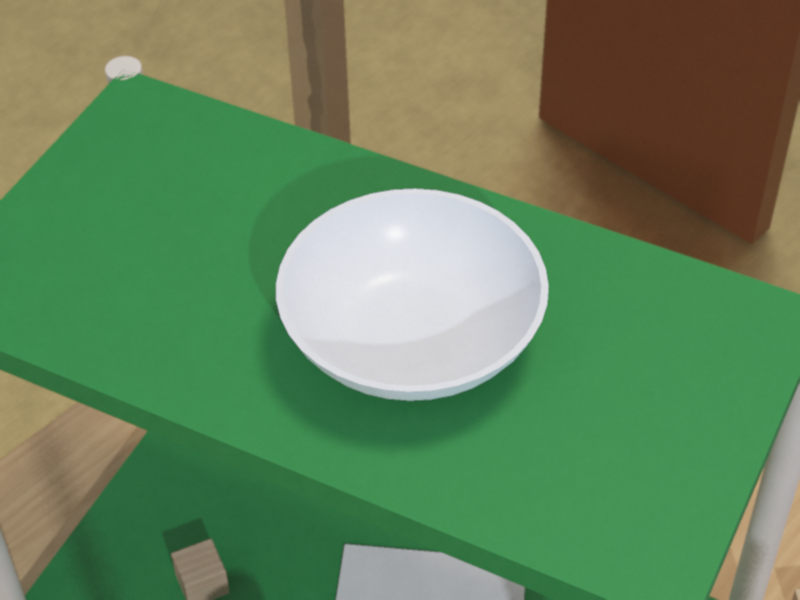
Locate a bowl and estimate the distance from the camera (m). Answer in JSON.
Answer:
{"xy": [412, 293], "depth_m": 0.735}

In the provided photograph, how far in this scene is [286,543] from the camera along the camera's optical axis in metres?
0.97

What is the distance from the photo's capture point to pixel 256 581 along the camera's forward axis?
37.49 inches

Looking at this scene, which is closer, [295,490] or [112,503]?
[295,490]

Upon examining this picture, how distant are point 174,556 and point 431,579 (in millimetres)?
152

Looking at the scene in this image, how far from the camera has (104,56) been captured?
2473mm

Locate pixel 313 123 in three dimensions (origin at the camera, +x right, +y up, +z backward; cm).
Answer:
(-10.1, 20.7, -187.1)

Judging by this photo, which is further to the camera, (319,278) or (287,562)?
(287,562)

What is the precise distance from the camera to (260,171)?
31.34 inches

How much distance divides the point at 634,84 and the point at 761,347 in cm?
149.4

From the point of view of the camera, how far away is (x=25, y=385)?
80.40 inches

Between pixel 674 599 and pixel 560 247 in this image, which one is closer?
pixel 674 599

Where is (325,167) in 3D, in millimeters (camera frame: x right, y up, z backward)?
(-37, 66, -797)

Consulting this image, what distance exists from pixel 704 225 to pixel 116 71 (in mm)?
1482

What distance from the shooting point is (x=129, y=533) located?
976 mm

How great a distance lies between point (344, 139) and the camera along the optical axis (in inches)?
74.43

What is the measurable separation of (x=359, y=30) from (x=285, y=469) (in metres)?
1.90

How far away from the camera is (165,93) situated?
0.84m
